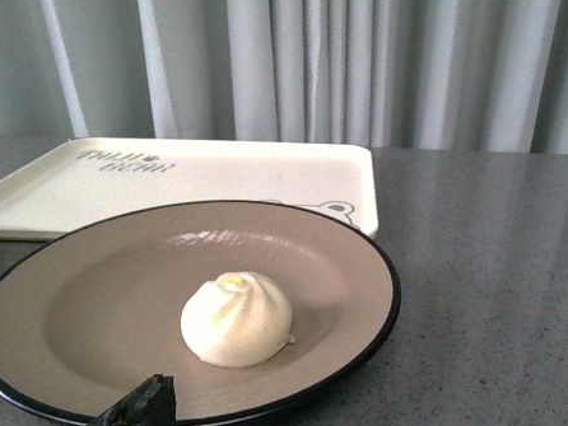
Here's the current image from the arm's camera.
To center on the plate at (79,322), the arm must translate left.
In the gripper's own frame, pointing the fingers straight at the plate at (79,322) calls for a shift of 15.2 cm left and 9.7 cm down.
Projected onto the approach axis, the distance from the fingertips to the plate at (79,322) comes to 16.0 cm.
